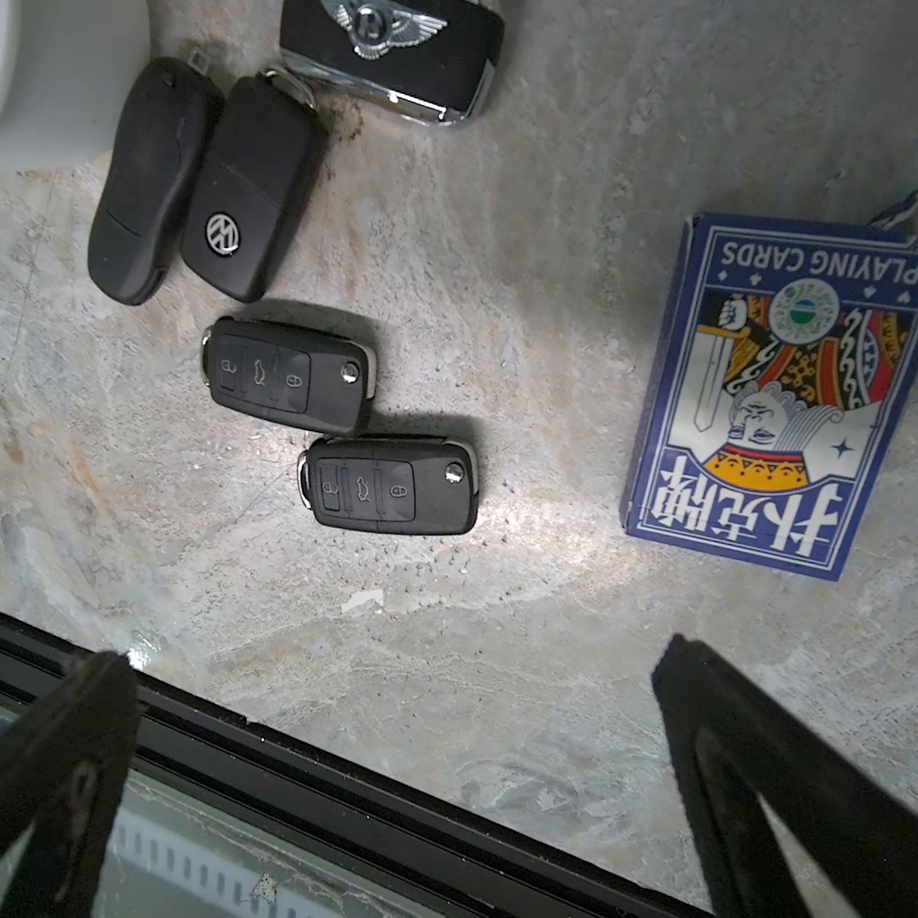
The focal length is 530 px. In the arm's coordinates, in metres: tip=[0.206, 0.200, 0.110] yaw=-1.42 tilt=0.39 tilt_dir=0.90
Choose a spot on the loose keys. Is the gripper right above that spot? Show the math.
Loose keys: pixel (289, 375)
Spot straight below the gripper: (478, 534)
Gap right in the image ≈ -0.068 m
Gap up in the image ≈ 0.055 m
Image right, in the arm's axes = (cos(yaw), sin(yaw)) = (cos(-1.42), sin(-1.42)) = (0.150, -0.989)
Image up, in the arm's axes = (-sin(yaw), cos(yaw)) = (0.989, 0.150)
Move = gap right × image right + gap up × image up = -0.068 × (0.150, -0.989) + 0.055 × (0.989, 0.150) = (0.044, 0.076) m
New position = tip + move = (0.206, 0.200) + (0.044, 0.076) = (0.250, 0.276) m
Length of the move = √(0.044² + 0.076²) = 0.088 m
Lined up (within 0.02 m)? 0.088 ≥ 0.02, so no
